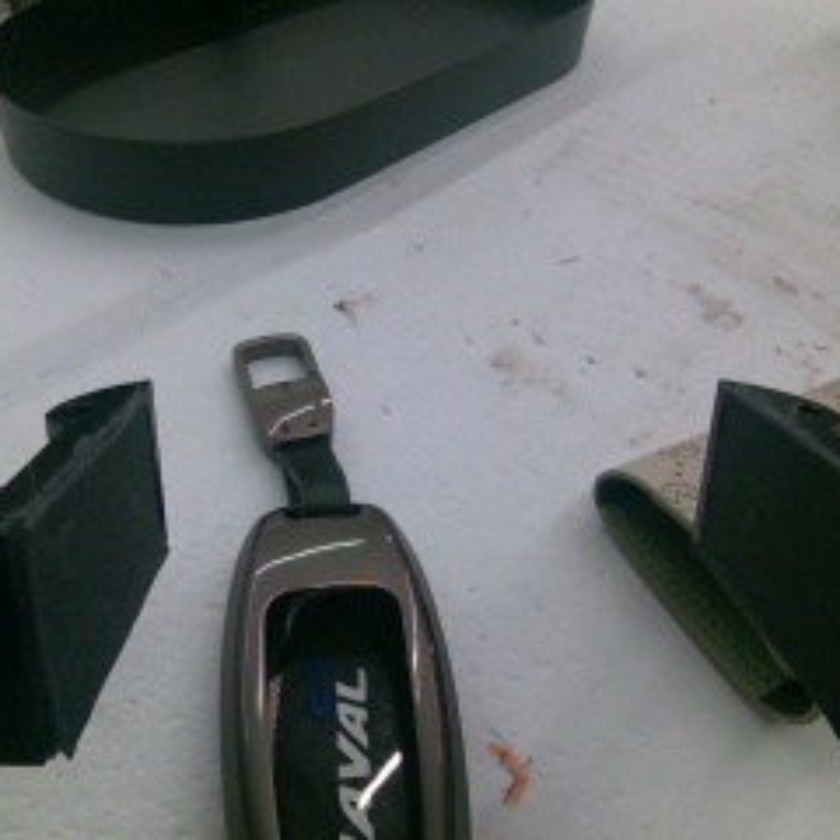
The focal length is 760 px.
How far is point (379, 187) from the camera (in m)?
0.282
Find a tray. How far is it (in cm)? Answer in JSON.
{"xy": [197, 113], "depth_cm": 31.4}
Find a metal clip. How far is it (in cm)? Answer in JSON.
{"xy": [288, 404], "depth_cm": 19.2}
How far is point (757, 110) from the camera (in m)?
0.345
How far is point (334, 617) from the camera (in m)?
0.139
